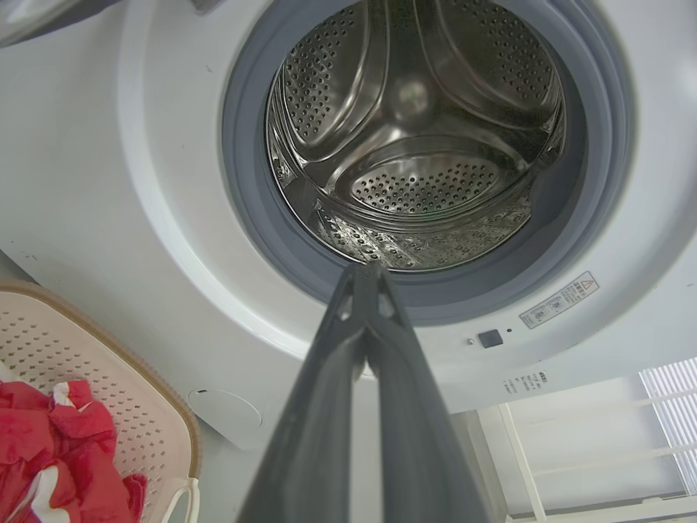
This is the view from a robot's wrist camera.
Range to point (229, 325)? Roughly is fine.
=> 43 centimeters
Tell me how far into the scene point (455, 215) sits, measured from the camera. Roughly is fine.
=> 75 centimeters
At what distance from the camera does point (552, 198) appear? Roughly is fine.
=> 35 centimeters
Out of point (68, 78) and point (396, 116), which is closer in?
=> point (68, 78)
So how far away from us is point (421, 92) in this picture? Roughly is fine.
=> 62 centimeters
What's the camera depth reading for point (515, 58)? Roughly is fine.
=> 54 centimeters
